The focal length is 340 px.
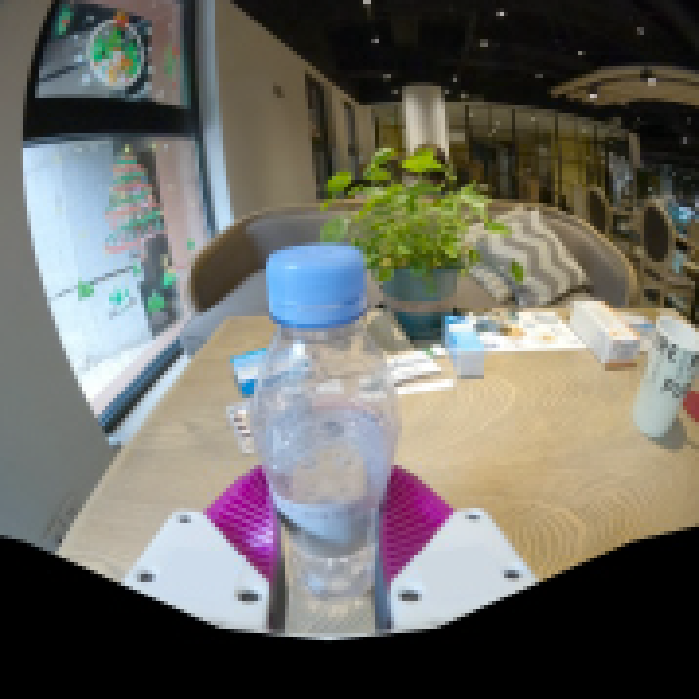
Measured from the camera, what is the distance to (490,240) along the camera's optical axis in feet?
4.120

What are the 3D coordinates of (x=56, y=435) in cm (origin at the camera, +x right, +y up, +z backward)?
(-72.0, -23.1, -58.5)

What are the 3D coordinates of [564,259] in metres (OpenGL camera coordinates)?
(0.902, 0.356, -1.176)

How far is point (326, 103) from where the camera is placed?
3.697m

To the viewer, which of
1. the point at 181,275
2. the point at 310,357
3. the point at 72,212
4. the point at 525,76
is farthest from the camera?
the point at 525,76

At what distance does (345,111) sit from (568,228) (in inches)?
180.74

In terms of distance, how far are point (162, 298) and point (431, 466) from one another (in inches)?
54.51

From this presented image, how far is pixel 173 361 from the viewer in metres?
1.334

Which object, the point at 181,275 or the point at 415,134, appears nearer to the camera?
the point at 181,275

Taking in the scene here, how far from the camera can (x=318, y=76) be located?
3252mm

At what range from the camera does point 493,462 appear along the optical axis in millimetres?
316

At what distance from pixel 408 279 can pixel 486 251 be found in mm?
927

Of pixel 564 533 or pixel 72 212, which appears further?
pixel 72 212

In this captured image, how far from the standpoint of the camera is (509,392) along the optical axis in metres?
0.411

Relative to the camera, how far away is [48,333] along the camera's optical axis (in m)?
0.582

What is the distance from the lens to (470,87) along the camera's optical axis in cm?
422.6

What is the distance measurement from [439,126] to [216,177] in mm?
4199

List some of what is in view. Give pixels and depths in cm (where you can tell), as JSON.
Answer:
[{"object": "potted plant", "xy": [411, 216], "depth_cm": 47.1}, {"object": "clear water bottle", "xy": [326, 423]}]
